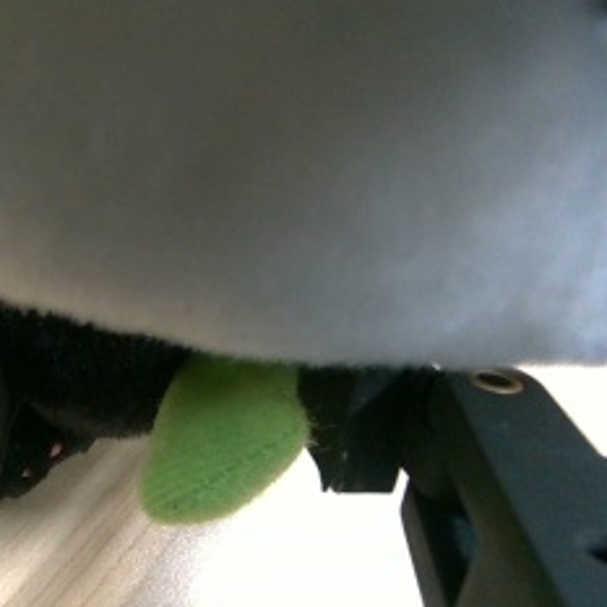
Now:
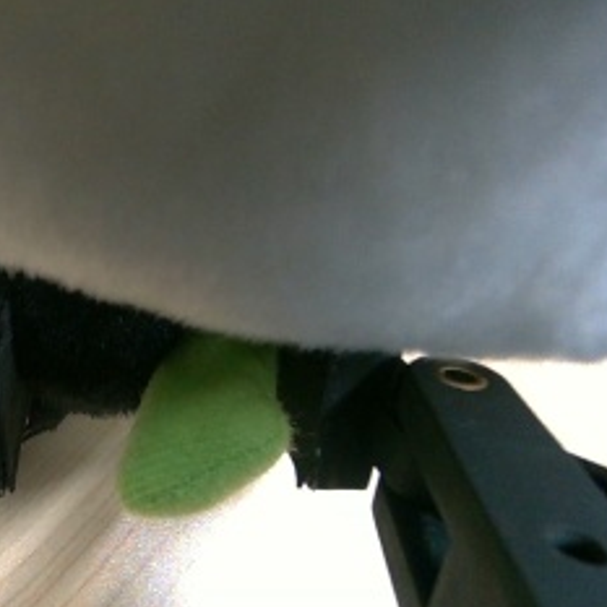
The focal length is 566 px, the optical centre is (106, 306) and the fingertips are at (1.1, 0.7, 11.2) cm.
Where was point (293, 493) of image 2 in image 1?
[316, 498]
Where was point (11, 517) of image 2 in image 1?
[15, 536]
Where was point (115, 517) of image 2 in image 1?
[115, 534]
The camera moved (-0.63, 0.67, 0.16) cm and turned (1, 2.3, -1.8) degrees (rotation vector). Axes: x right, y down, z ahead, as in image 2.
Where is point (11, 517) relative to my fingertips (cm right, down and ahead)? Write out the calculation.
Same point in image 1: (15, 536)
Lens distortion: small
Without the rotation = (15, 536) rotated by (-1, -2.3, 1.8) degrees = (-17, 546)
Parallax in y = 546 - 517 = 29 px
Pixels from centre = 546 - 306 = 240 px
Depth = (focal length · move down - pixels from centre · move ahead) / parallax = (566 · 0.67 - 240 · 0.16) / 29 = (379.22 - 38.4) / 29 = 340.82 / 29 = 11.8 cm
Right of the camera = (x - centre x) · depth / focal length = (11 - 106) · 11.8 / 566 = -2.0 cm
Down from the camera = (y - centre y) · depth / focal length = (517 - 306) · 11.8 / 566 = 4.4 cm
From the fingertips = (right, down, depth) - fingertips = (-2.0, 4.4, 11.8) - (1.1, 0.7, 11.2) = (-3.1, 3.7, 0.6) cm
Would the fingertips close on that exact spot? no
